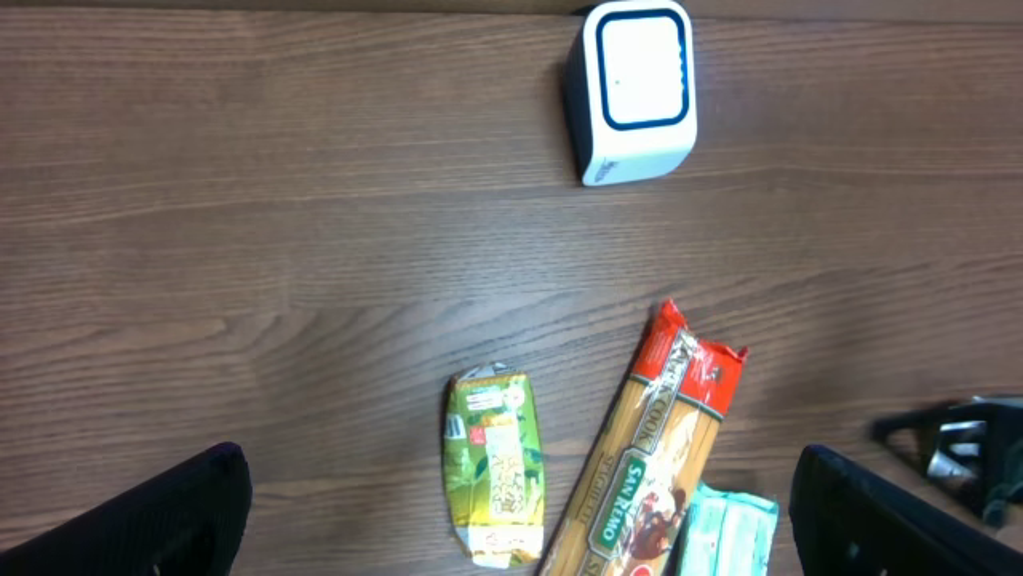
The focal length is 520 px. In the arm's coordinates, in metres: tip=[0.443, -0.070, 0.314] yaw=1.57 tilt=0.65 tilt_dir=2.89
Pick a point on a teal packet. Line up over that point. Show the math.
Teal packet: at (729, 519)
Going straight down, the gripper lands at: (436, 401)
Error right in the picture ≈ 0.228 m
Error up in the picture ≈ -0.089 m
Picture right, in the arm's axes = (cos(yaw), sin(yaw)) = (cos(1.57), sin(1.57)) = (0.001, 1.000)
Picture up, in the arm's axes = (-sin(yaw), cos(yaw)) = (-1.000, 0.001)
Move = error right × picture right + error up × picture up = 0.228 × (0.001, 1.000) + (-0.089) × (-1.000, 0.001) = (0.089, 0.228) m
New position = tip + move = (0.443, -0.070) + (0.089, 0.228) = (0.532, 0.158) m
Length of the move = √(0.089² + 0.228²) = 0.245 m
Lined up before moving (within 0.02 m)? 0.245 ≥ 0.02, so no
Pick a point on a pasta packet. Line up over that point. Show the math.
Pasta packet: at (491, 432)
Going straight down, the gripper lands at: (436, 401)
Error right in the picture ≈ 0.039 m
Error up in the picture ≈ -0.021 m
Picture right, in the arm's axes = (cos(yaw), sin(yaw)) = (cos(1.57), sin(1.57)) = (0.001, 1.000)
Picture up, in the arm's axes = (-sin(yaw), cos(yaw)) = (-1.000, 0.001)
Move = error right × picture right + error up × picture up = 0.039 × (0.001, 1.000) + (-0.021) × (-1.000, 0.001) = (0.021, 0.039) m
New position = tip + move = (0.443, -0.070) + (0.021, 0.039) = (0.464, -0.031) m
Length of the move = √(0.021² + 0.039²) = 0.044 m
Lined up before moving (within 0.02 m)? 0.044 ≥ 0.02, so no
